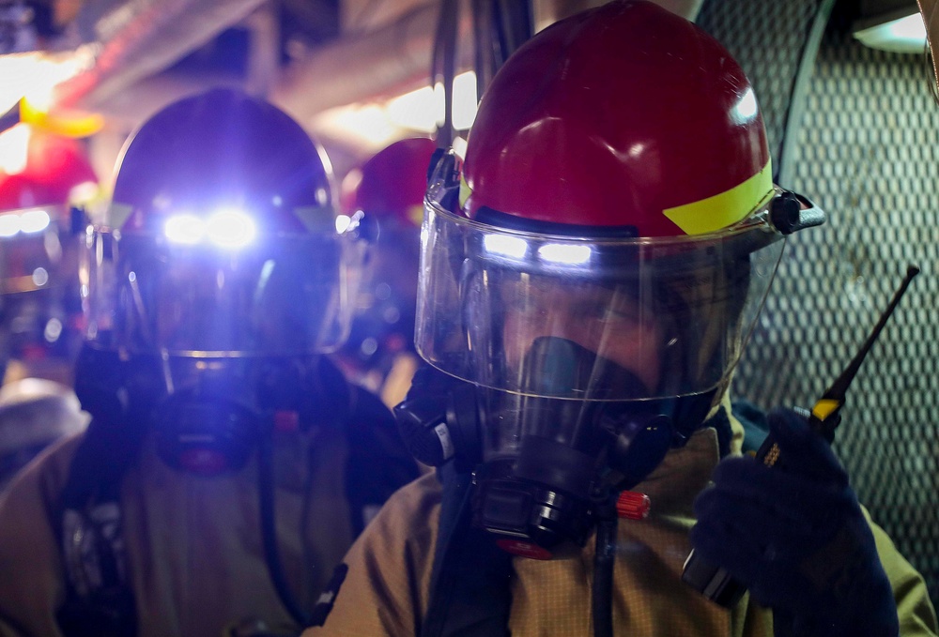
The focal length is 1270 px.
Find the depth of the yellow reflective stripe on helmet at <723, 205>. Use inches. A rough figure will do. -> In camera coordinates, the yellow reflective stripe on helmet at <723, 205> has a depth of 42 inches.
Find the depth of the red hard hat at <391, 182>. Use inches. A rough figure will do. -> In camera coordinates, the red hard hat at <391, 182> has a depth of 70 inches.
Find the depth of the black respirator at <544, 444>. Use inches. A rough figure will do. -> In camera coordinates, the black respirator at <544, 444> has a depth of 42 inches.
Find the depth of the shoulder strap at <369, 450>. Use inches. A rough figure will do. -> In camera coordinates, the shoulder strap at <369, 450> has a depth of 61 inches.
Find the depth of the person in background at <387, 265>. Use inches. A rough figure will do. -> In camera coordinates, the person in background at <387, 265> has a depth of 82 inches.
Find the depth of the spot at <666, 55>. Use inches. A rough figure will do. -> In camera coordinates, the spot at <666, 55> has a depth of 42 inches.
